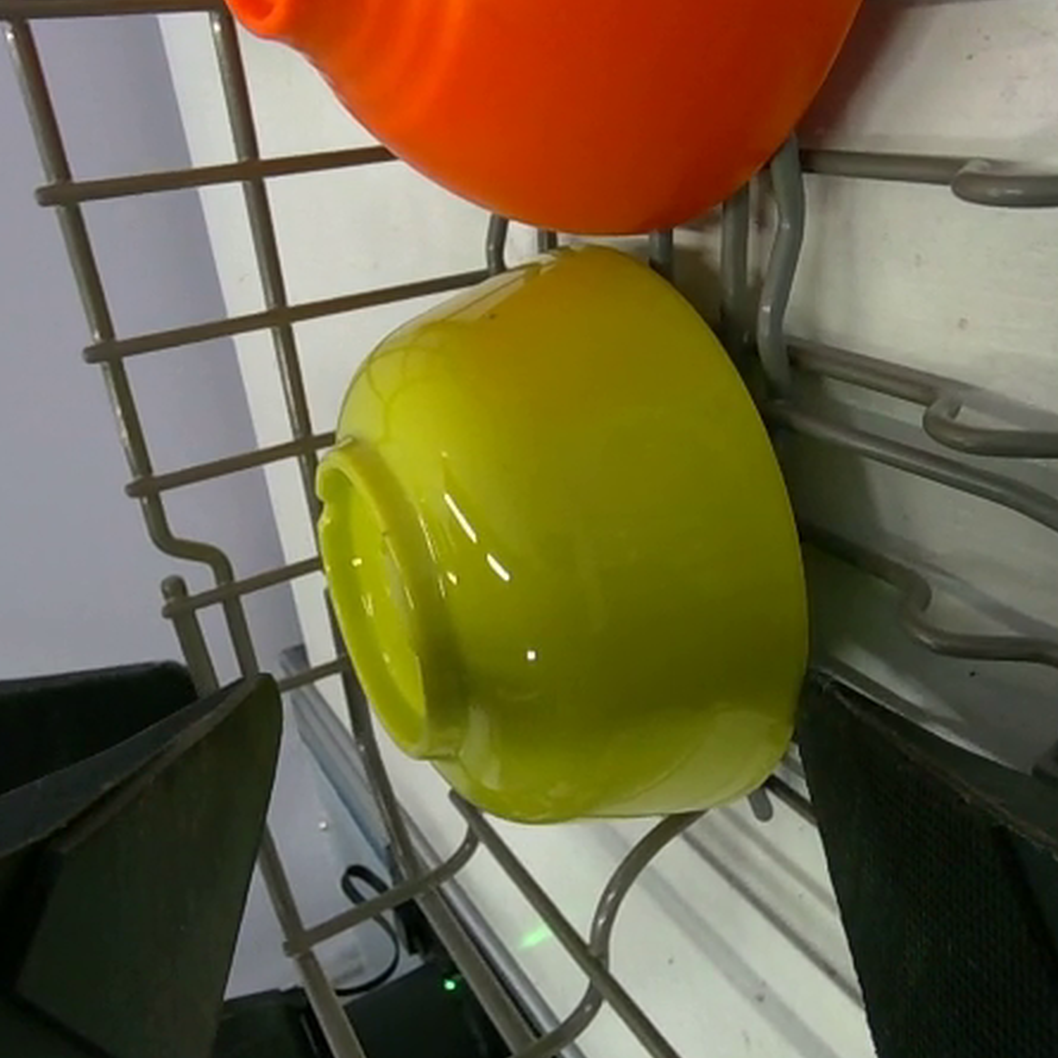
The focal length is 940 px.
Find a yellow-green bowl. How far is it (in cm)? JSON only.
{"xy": [557, 531], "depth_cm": 13.1}
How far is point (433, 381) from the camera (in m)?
0.144
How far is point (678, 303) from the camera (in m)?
0.144
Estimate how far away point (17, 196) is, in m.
0.481
